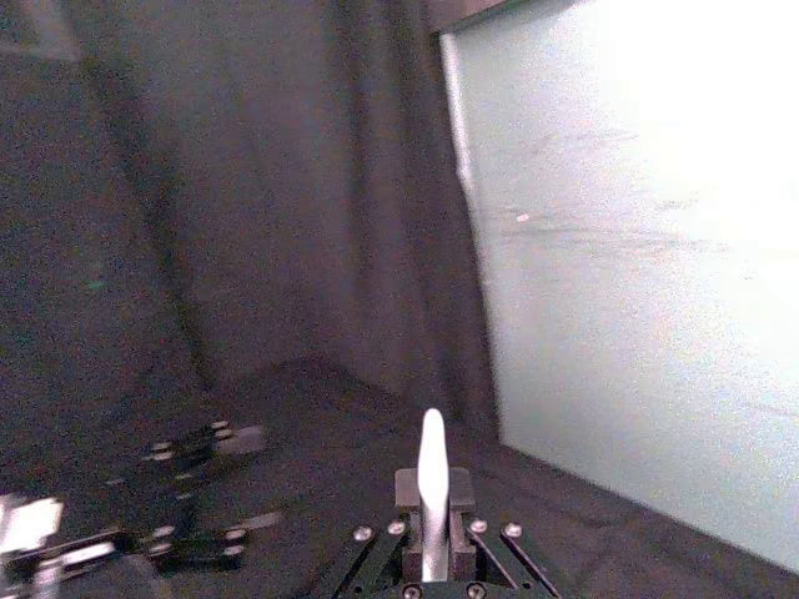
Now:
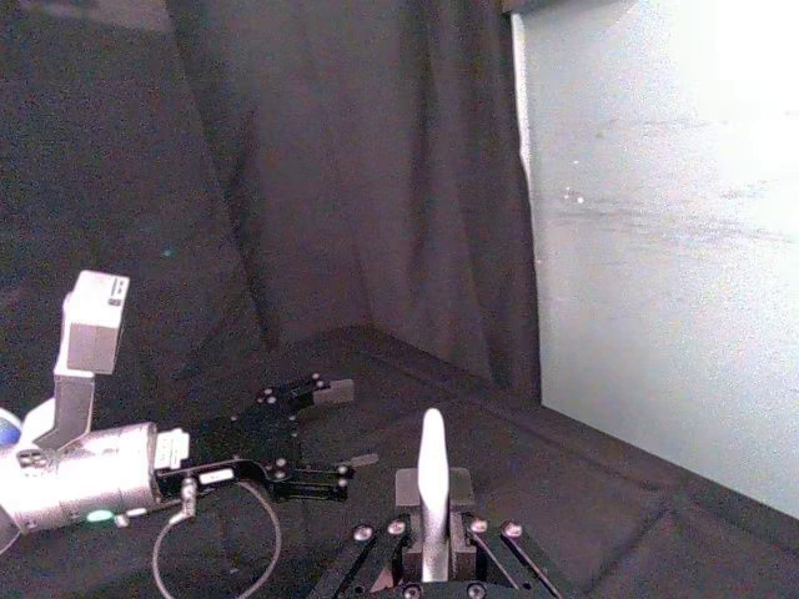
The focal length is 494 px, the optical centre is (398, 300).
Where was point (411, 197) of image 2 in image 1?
[350, 222]
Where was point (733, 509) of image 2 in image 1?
[678, 543]
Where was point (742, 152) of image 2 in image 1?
[671, 164]
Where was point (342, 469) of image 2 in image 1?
[235, 534]
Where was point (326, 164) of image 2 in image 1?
[258, 191]
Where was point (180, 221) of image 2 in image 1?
[98, 257]
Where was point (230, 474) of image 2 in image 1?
[107, 549]
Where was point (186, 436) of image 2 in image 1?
[58, 506]
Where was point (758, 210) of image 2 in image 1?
[692, 221]
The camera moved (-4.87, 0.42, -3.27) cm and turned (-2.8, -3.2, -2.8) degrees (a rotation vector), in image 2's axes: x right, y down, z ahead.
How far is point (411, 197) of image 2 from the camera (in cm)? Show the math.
Same point in image 1: (350, 222)
Lens distortion: small
Corrected for the turn = (350, 222) rotated by (2.8, 3.2, 2.8) degrees = (382, 196)
Parallax in x = 382 − 411 = -29 px
Pixels from centre = 382 − 398 = -16 px
Depth = (focal length × move right − pixels from centre × move ahead) / parallax = (494 × (-4.87) − (-16) × (-3.27)) / (-29) = (-2405.78 − 52.32) / (-29) = -2458.1 / (-29) = 84.8 cm
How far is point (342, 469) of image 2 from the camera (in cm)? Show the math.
Same point in image 1: (235, 534)
Lens distortion: small
Corrected for the turn = (235, 534) rotated by (2.8, 3.2, 2.8) degrees = (258, 494)
Parallax in x = 258 − 342 = -84 px
Pixels from centre = 258 − 398 = -140 px
Depth = (focal length × move right − pixels from centre × move ahead) / parallax = (494 × (-4.87) − (-140) × (-3.27)) / (-84) = (-2405.78 − 457.8) / (-84) = -2863.58 / (-84) = 34.1 cm
